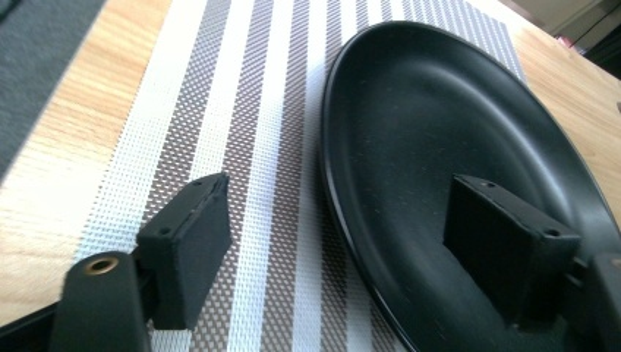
### between pixel x=482, y=160 and the placemat near x=242, y=147 which is further from camera
Pixel x=482, y=160 is more distant.

### What's the distance between the placemat near x=242, y=147 and the plate near x=454, y=132, in meters?
~0.134 m

### Depth reading at pixel x=97, y=201, in meters?
Roughly 0.102 m from the viewpoint.

### How far is pixel x=8, y=207 away from pixel x=482, y=160, in meters?
Approximately 0.225 m.

### Is it the case that the plate near x=454, y=132 is closer to the camera than pixel x=8, y=207?
No

### At what distance from the camera does pixel x=579, y=85 appear, in meters?
About 0.369 m from the camera.

